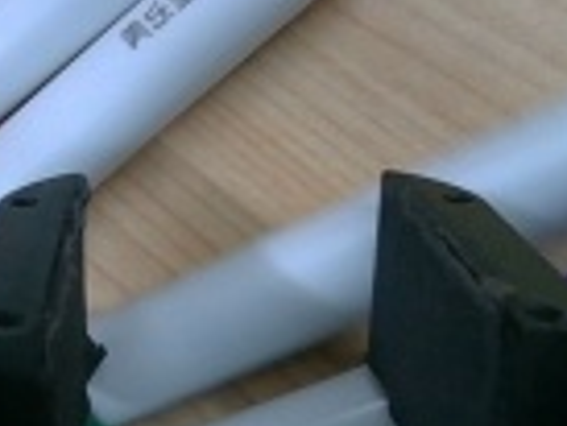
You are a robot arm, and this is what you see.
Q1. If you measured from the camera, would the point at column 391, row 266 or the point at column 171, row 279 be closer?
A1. the point at column 391, row 266

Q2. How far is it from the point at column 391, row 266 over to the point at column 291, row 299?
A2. approximately 2.9 centimetres

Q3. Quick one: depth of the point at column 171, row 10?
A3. approximately 11.6 centimetres

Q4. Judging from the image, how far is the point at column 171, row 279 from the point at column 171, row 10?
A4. approximately 3.7 centimetres

